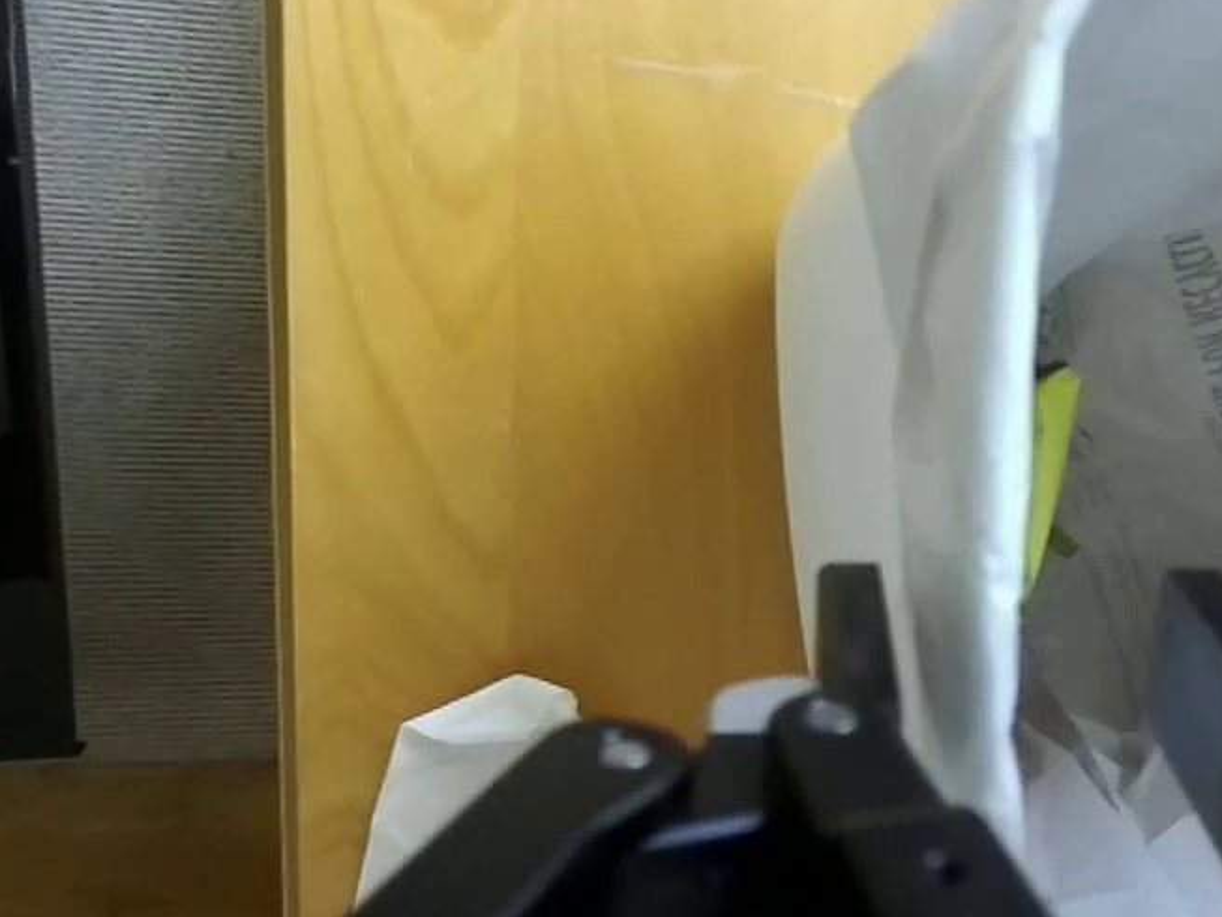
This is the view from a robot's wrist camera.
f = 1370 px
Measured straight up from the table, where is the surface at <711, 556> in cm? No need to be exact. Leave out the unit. 0
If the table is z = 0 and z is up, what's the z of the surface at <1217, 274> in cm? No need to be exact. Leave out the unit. 6
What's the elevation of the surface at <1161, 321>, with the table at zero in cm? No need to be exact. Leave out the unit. 5
